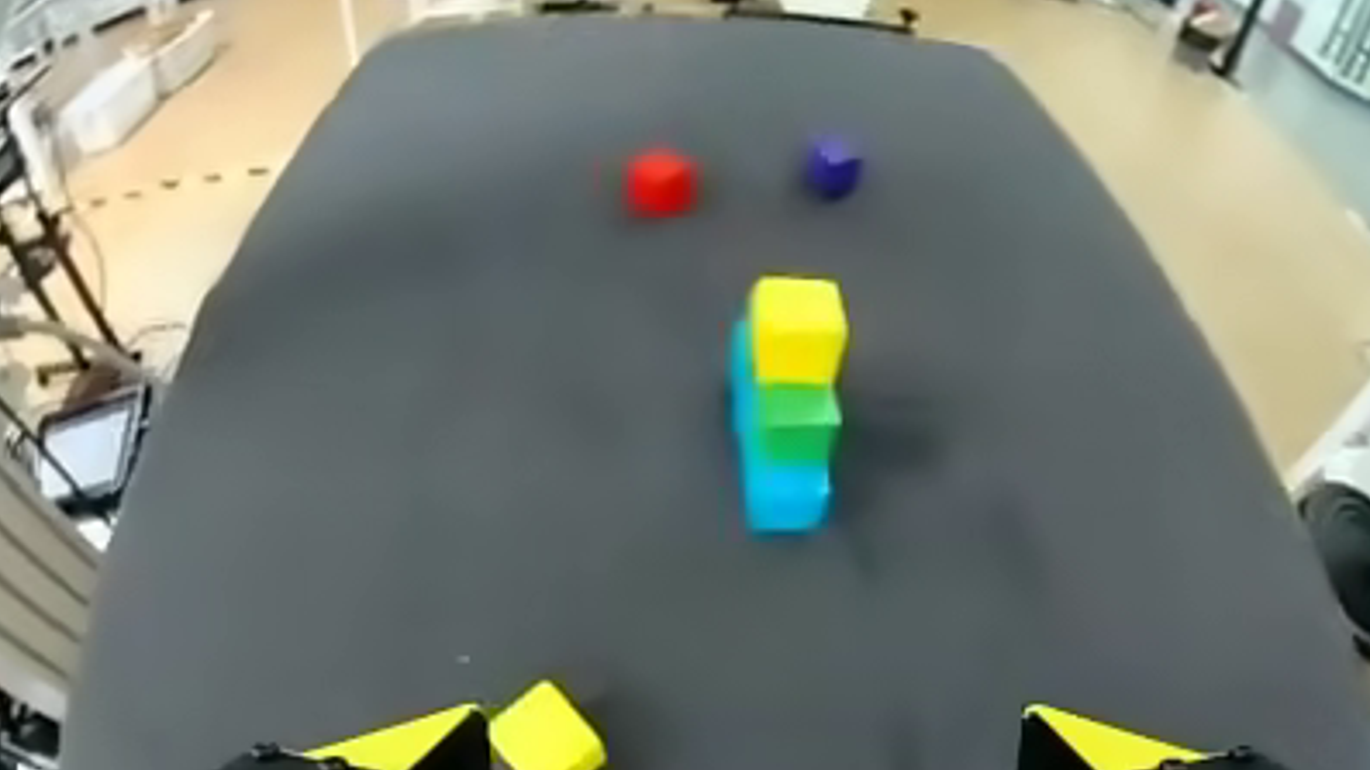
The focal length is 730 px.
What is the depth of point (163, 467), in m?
0.284
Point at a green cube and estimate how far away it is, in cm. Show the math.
Location: (795, 416)
Edge pixels: (754, 424), (840, 424)
Apparent size = 840 - 754 = 86 px
Real size ≈ 3.4 cm
Depth = focal length · real size / apparent size = 730 · 3.4 / 86 = 28.9 cm
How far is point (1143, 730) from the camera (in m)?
0.284
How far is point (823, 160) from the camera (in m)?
0.463
